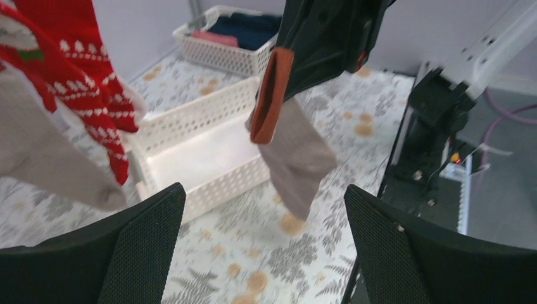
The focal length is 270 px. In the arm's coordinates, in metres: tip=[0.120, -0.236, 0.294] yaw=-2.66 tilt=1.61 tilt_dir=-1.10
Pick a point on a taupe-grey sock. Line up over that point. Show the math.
Taupe-grey sock: at (299, 156)
Spot straight below the gripper: below the image
Error right in the image ≈ 0.024 m
Error up in the image ≈ 0.092 m
Image right, in the arm's axes = (cos(yaw), sin(yaw)) = (cos(-2.66), sin(-2.66)) = (-0.886, -0.463)
Image up, in the arm's axes = (-sin(yaw), cos(yaw)) = (0.463, -0.886)
Move = error right · image right + error up · image up = 0.024 · (-0.886, -0.463) + 0.092 · (0.463, -0.886) = (0.021, -0.093) m
Target = tip + move = (0.120, -0.236) + (0.021, -0.093) = (0.141, -0.329) m
Length of the move = √(0.021² + (-0.093)²) = 0.095 m
Already lined up (within 0.02 m)? 0.095 ≥ 0.02, so no
